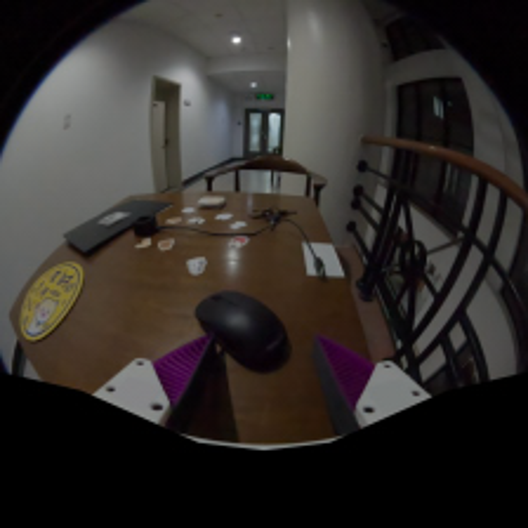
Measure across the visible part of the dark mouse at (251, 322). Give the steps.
Physical span ≈ 5.7 cm
Edge pixels: (225, 350), (268, 306)
Span in the image = sqrt((268 - 225)^2 + (350 - 306)^2) = 62 px
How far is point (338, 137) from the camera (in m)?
1.138
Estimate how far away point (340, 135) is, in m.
1.122
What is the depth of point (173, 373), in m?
0.096
